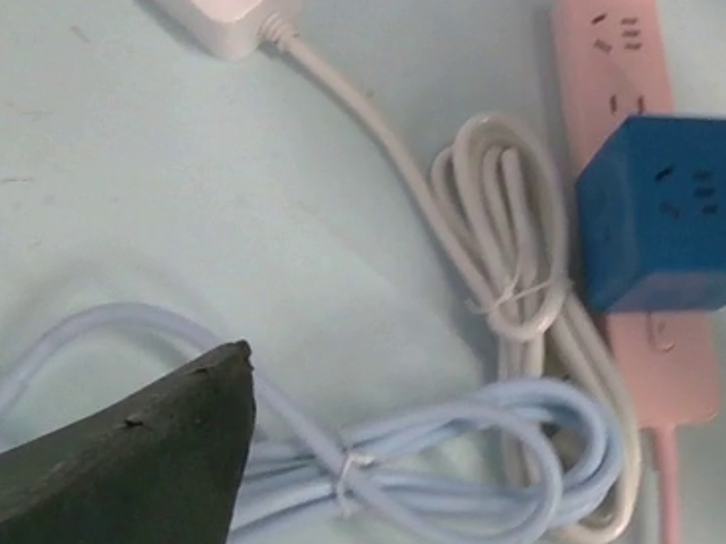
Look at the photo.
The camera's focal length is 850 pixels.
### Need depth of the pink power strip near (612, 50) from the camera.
36.1 centimeters

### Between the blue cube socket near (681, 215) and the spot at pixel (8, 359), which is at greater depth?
the spot at pixel (8, 359)

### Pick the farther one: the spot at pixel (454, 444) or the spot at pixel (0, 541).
the spot at pixel (454, 444)

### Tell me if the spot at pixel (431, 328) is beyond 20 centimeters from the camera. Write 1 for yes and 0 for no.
1

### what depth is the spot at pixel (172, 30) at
37.7 centimeters

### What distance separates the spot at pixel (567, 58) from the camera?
36.5 centimeters

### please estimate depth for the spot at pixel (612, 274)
30.0 centimeters

